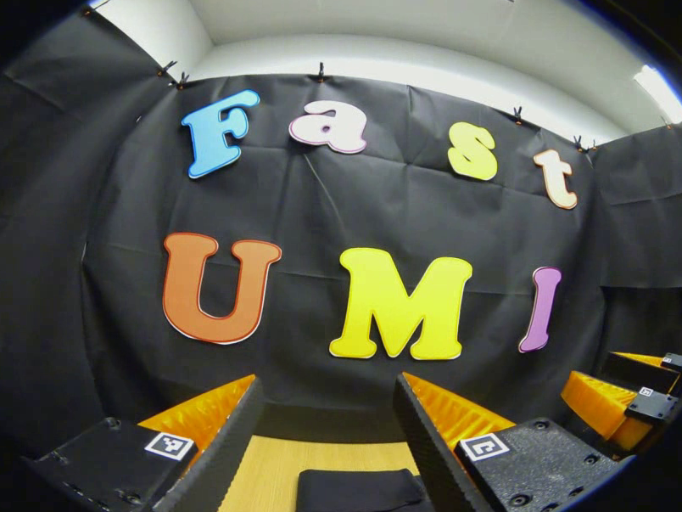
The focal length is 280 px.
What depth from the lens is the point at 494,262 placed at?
0.631 metres

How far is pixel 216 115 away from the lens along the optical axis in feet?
1.979

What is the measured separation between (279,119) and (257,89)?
0.166 m

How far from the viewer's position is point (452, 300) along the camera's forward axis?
59.3cm

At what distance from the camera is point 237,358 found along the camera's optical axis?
52.2cm

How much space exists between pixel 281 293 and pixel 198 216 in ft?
0.942

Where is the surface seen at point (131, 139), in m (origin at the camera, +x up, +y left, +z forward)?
(0.391, 0.596, 0.537)

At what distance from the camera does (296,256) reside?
22.90 inches

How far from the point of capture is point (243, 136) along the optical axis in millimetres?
613

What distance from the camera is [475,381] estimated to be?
1.902 ft

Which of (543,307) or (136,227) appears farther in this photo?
(543,307)

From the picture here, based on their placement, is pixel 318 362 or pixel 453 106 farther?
pixel 453 106

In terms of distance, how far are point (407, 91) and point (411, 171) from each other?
37.8 cm

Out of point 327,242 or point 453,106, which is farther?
point 453,106

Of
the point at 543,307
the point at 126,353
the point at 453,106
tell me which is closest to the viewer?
the point at 126,353

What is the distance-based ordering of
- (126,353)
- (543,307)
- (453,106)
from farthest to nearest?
(453,106)
(543,307)
(126,353)

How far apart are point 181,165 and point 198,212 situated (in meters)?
0.164

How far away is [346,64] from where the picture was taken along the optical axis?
27.99 inches

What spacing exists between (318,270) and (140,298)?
0.445m

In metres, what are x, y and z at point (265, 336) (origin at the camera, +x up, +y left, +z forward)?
(-0.194, 0.160, 0.539)

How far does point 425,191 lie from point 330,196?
23.8 cm

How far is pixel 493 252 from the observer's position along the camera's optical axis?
634mm

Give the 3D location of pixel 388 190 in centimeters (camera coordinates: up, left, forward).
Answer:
(17.8, -11.4, 62.5)
